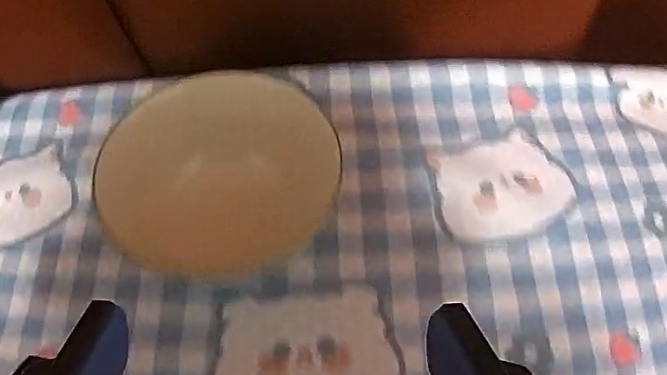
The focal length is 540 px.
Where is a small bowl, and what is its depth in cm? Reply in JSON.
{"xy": [219, 173], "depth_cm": 30.5}
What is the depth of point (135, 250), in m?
0.243
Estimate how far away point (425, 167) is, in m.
0.334
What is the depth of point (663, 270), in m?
0.275
